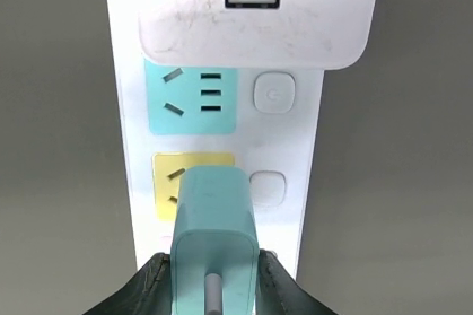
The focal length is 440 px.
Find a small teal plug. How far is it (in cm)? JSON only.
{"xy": [216, 234], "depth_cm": 13.2}
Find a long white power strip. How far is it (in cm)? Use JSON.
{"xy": [270, 140], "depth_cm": 17.7}
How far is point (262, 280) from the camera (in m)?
0.127
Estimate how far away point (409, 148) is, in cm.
21.2
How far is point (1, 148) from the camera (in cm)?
21.3
